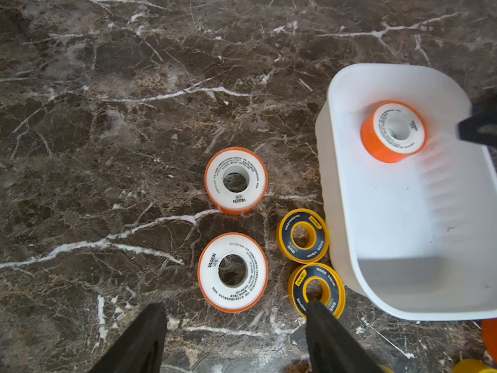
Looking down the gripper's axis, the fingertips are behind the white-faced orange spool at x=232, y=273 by 0.114 m.
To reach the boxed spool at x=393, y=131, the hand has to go right.
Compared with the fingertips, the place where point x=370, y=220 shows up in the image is higher.
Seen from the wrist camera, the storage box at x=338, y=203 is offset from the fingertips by 0.100 m right.
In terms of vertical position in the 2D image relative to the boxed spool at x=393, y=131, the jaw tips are further down.
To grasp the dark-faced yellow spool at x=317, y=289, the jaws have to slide right.
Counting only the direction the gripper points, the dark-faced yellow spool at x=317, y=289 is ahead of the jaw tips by 0.106 m.
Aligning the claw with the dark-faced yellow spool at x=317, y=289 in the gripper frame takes 0.093 m right and 0.113 m down.
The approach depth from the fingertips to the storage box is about 0.117 m.
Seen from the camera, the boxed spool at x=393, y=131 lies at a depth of 0.274 m.
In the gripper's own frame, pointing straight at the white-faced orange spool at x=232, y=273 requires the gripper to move down.
